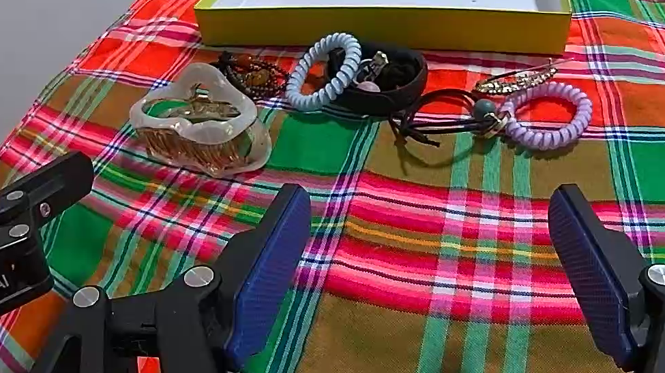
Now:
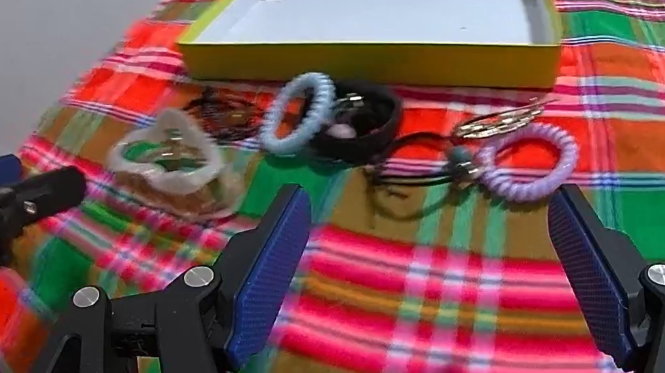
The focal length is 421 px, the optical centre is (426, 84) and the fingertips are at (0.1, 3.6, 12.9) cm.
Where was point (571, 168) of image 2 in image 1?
[586, 121]
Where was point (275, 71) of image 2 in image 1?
[292, 36]
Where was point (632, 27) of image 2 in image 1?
[630, 5]
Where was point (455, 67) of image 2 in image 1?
[471, 33]
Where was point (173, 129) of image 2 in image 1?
[198, 86]
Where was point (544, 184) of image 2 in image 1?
[565, 133]
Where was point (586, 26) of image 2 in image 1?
[587, 3]
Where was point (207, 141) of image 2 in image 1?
[237, 94]
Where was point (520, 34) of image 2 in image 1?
[529, 6]
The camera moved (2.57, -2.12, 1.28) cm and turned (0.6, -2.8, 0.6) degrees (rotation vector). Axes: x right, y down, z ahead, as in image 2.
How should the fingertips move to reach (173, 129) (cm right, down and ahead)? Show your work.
Same point in image 1: (198, 86)
Lens distortion: too large to triangulate
Depth by eye ≈ 20.3 cm
Right of the camera ≈ -14.1 cm
Down from the camera ≈ 2.5 cm
From the fingertips = (right, down, depth) - fingertips = (-14.1, 2.5, 20.3) - (0.1, 3.6, 12.9) = (-14.2, -1.1, 7.4) cm
Between the fingers? no
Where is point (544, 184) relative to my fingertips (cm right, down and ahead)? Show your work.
Same point in image 1: (565, 133)
Lens distortion: small
With the camera's turn undone = (565, 133) rotated by (-0.6, 2.8, -0.6) degrees = (589, 137)
Shift in y = 137 - 184 = -47 px
Pixels from centre = 137 - 84 = 53 px
Depth = (focal length * move down - pixels from centre * move ahead) / shift = (421 * (-2.12) - 53 * 1.28) / (-47) = (-892.52 - 67.84) / (-47) = -960.36 / (-47) = 20.4 cm
Right of the camera ≈ 6.0 cm
Down from the camera ≈ 5.1 cm
From the fingertips = (right, down, depth) - fingertips = (6.0, 5.1, 20.4) - (0.1, 3.6, 12.9) = (5.9, 1.5, 7.5) cm
Between the fingers? no
